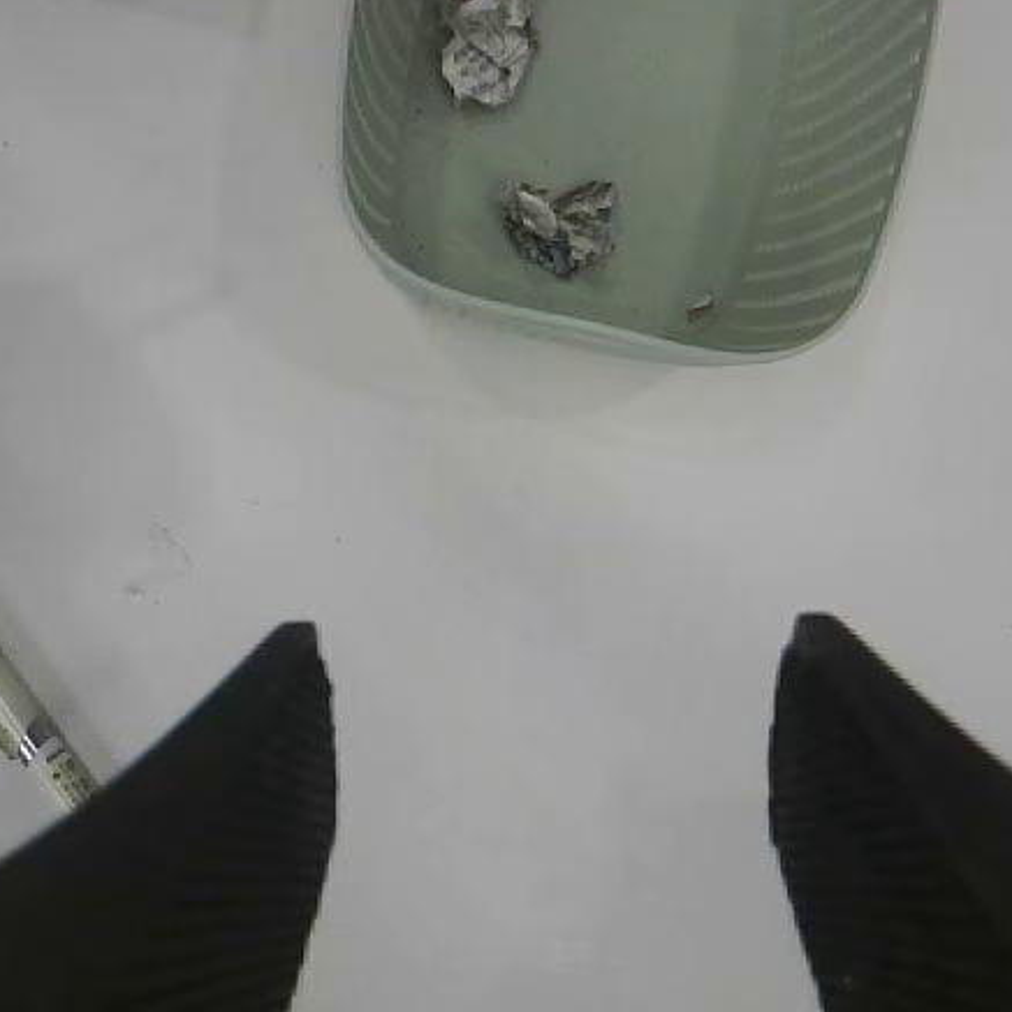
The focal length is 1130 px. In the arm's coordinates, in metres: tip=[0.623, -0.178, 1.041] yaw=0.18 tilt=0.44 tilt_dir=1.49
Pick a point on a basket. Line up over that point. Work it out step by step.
Basket: at (834, 179)
Going straight down, the gripper lands at: (443, 486)
Offset right in the image ≈ 0.120 m
Offset up in the image ≈ 0.096 m
Image right, in the arm's axes = (cos(yaw), sin(yaw)) = (cos(0.18), sin(0.18)) = (0.984, 0.179)
Image up, in the arm's axes = (-sin(yaw), cos(yaw)) = (-0.179, 0.984)
Move = offset right × image right + offset up × image up = 0.120 × (0.984, 0.179) + 0.096 × (-0.179, 0.984) = (0.101, 0.116) m
New position = tip + move = (0.623, -0.178) + (0.101, 0.116) = (0.724, -0.062) m
Distance to move = √(0.101² + 0.116²) = 0.154 m
Lined up already (within 0.02 m)? 0.154 ≥ 0.02, so no
